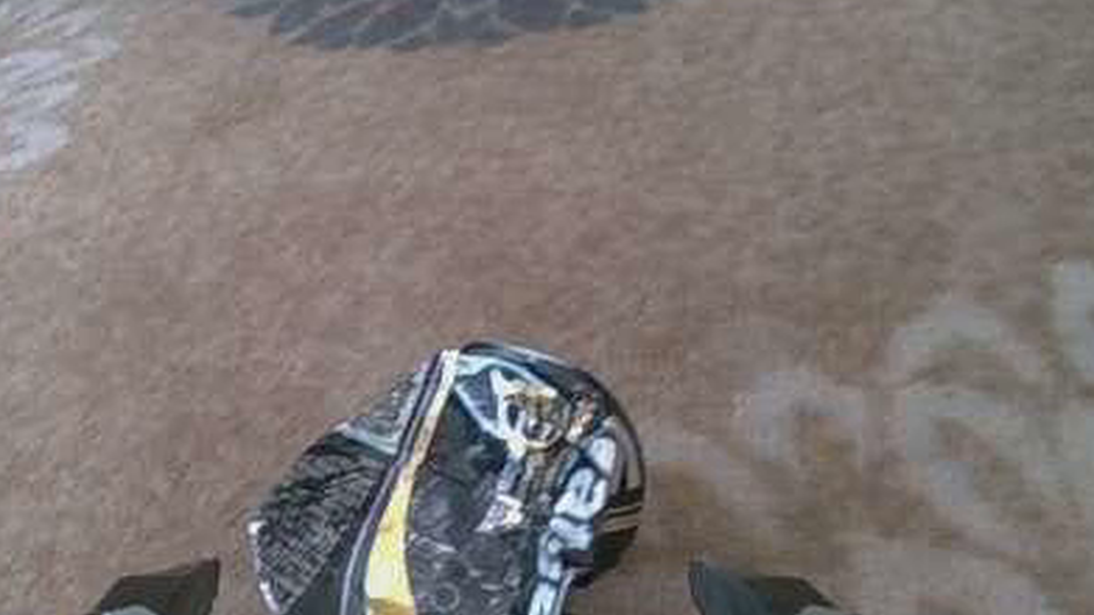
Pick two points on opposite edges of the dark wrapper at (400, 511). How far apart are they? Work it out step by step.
Actual span ≈ 9.5 cm
Edges: (253, 511), (639, 511)
Span in pixels = 639 - 253 = 386 px
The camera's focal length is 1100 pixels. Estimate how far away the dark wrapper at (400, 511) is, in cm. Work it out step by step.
Depth = focal length * actual span / span in pixels = 1100 * 9.5 / 386 = 27.1 cm
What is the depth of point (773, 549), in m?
0.270
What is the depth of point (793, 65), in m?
0.428
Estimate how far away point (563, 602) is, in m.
0.229
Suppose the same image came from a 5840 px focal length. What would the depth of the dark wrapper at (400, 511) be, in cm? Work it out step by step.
Depth = focal length * actual span / span in pixels = 5840 * 9.5 / 386 = 143.7 cm
